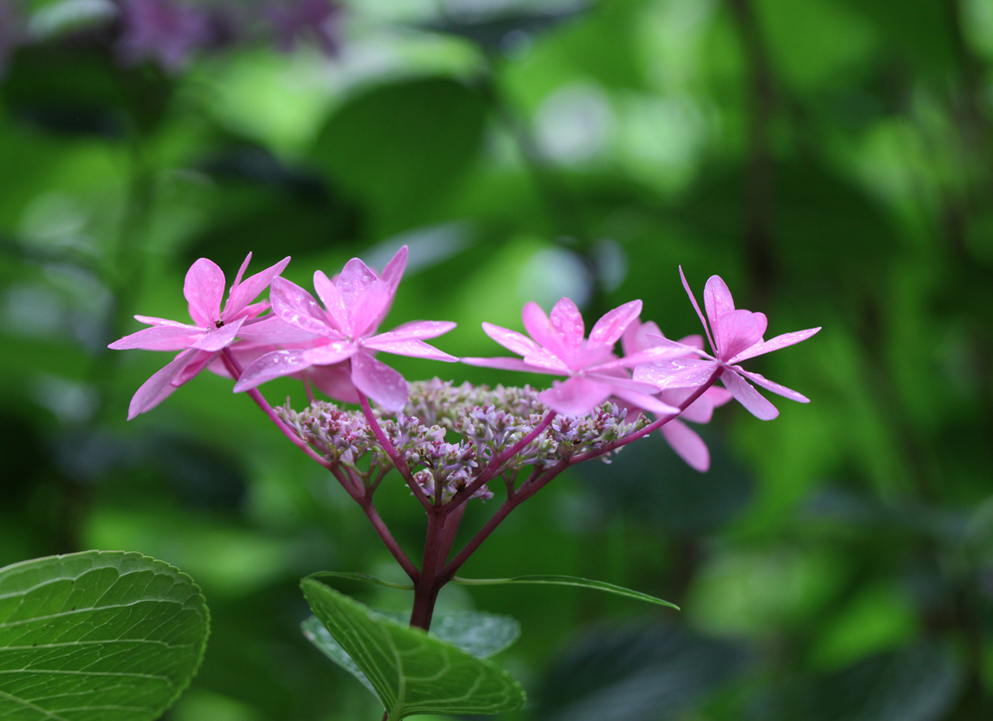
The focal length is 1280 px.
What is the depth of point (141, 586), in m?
0.250
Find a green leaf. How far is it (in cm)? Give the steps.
Pixel: (567, 582)
Edge pixels: (456, 576), (678, 608)
Size in pixels = √((678 − 456)² + (608 − 576)²) = 224 px
True size ≈ 4.2 cm
Depth = focal length × true size / size in pixels = 1280 × 4.2 / 224 = 24.0 cm
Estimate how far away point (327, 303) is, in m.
0.249
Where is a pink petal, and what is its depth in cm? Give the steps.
Pixel: (511, 365)
Edge pixels: (460, 359), (567, 371)
Size in pixels = √((567 − 460)² + (371 − 359)²) = 108 px
True size ≈ 2.0 cm
Depth = focal length × true size / size in pixels = 1280 × 2.0 / 108 = 23.7 cm
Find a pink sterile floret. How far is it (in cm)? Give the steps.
Pixel: (348, 331)
Edge pixels: (244, 370), (453, 327)
Size in pixels = √((453 − 244)² + (370 − 327)²) = 213 px
True size ≈ 4.2 cm
Depth = focal length × true size / size in pixels = 1280 × 4.2 / 213 = 25.2 cm
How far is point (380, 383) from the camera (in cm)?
24.2
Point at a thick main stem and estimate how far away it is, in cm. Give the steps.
Pixel: (428, 574)
Edge pixels: (420, 628), (437, 513)
Size in pixels = √((437 − 420)² + (628 − 513)²) = 116 px
True size ≈ 2.2 cm
Depth = focal length × true size / size in pixels = 1280 × 2.2 / 116 = 24.3 cm
